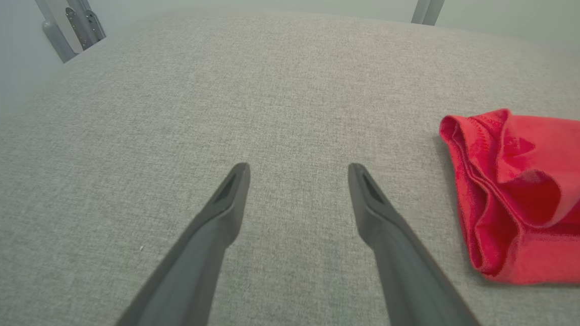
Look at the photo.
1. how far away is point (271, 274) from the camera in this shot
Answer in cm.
It's about 13.1 cm away.
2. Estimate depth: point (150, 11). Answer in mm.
Depth: 704 mm.
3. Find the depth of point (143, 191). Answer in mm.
Maybe 156 mm.
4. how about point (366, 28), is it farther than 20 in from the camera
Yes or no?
no
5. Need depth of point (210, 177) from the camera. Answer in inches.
That's 6.4 in.
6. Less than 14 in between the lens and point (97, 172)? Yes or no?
yes
